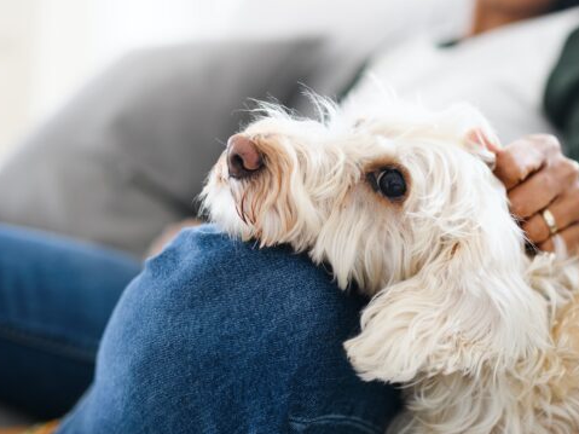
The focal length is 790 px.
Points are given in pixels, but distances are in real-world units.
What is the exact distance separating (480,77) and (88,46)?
8.74 ft

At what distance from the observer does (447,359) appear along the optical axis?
71 centimetres

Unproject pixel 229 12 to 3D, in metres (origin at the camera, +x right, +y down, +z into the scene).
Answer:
(-0.26, -0.88, 3.44)

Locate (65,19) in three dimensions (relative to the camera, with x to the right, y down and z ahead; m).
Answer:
(-1.02, -0.90, 3.68)

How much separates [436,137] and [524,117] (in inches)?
17.8

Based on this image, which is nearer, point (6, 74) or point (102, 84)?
point (102, 84)

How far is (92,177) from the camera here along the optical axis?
1.62m

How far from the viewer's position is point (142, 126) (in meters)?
1.63

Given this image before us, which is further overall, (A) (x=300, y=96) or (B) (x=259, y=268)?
(A) (x=300, y=96)

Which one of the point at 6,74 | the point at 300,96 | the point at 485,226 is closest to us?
the point at 485,226

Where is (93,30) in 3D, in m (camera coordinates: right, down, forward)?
(-0.86, -0.83, 3.56)

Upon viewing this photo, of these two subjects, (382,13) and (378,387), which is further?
(382,13)

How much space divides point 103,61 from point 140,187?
6.78ft

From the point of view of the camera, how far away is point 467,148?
81 centimetres

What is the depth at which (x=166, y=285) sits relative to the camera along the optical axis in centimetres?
79

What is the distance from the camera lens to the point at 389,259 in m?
0.81

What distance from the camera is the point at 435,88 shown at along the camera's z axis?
52.3 inches

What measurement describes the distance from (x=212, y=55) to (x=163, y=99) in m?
0.14

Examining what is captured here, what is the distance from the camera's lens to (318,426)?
75 centimetres

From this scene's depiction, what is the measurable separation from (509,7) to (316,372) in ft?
3.25

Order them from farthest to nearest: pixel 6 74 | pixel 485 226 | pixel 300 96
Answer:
pixel 6 74 → pixel 300 96 → pixel 485 226

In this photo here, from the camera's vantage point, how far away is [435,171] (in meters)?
0.78

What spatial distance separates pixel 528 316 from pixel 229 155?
0.33 metres
